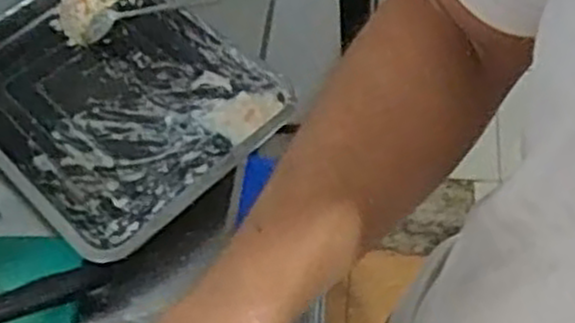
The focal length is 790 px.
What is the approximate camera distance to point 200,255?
0.732 m

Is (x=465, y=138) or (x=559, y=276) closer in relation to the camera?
(x=559, y=276)

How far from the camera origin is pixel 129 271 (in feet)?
2.274

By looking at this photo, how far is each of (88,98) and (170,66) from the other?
0.091 metres

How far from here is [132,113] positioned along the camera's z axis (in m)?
0.800

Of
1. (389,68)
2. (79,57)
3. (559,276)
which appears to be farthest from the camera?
(79,57)

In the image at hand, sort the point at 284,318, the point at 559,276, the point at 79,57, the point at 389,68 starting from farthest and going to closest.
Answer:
the point at 79,57 > the point at 389,68 > the point at 284,318 > the point at 559,276

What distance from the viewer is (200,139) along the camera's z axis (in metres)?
0.778

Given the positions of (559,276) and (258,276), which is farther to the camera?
(258,276)

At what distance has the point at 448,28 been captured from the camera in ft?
1.305

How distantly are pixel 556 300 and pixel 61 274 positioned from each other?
48.9 cm

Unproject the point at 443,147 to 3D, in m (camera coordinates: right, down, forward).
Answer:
(0.080, -0.007, 0.410)

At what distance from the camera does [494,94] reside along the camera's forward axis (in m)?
0.429

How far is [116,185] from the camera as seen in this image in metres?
0.751

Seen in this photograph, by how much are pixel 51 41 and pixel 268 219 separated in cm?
57.2

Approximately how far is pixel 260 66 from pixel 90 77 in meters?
0.188

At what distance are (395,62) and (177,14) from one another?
0.477 meters

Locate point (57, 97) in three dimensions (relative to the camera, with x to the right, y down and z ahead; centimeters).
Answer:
(-23.7, -6.6, 81.2)

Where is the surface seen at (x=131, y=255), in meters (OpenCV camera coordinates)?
(-0.136, 0.082, 0.685)

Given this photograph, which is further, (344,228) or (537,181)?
(344,228)

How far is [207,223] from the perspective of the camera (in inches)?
28.44

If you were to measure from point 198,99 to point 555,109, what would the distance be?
570 millimetres

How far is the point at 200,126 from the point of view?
0.787 meters
